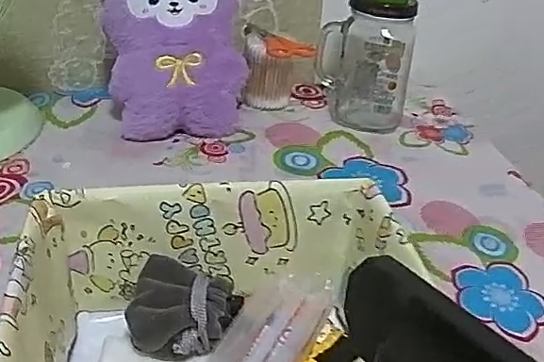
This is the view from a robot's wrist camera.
Q: The left gripper takes the grey pouch and the right gripper takes the purple plush toy, both held across their width. Which gripper is closed further, right arm or left arm?
A: Left arm.
Q: Does a rightward nudge carry the grey pouch toward the centre or away from the centre of the image?
A: Toward the centre.
Q: If they were matching objects, which would take up more pixels in this wrist-camera shot, the grey pouch or the purple plush toy?
A: The grey pouch.
Q: Scanning the photo bottom row first and moving up, which gets encountered later, the grey pouch or the purple plush toy?
A: The purple plush toy.
Q: Leaving out the nearer of the grey pouch and the purple plush toy to the camera, is the purple plush toy the one left?
A: Yes.
